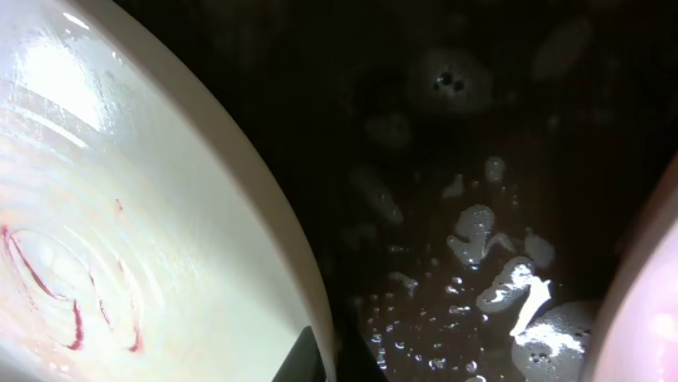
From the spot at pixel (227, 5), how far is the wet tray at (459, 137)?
4.4 cm
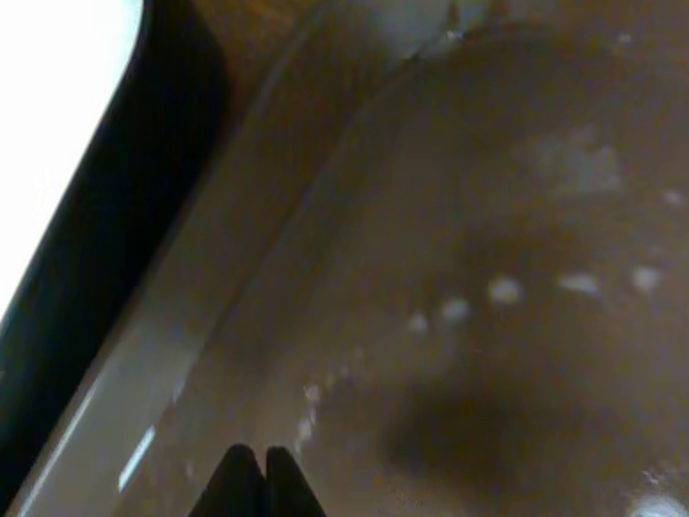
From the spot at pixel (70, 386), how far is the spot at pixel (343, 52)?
8.6 cm
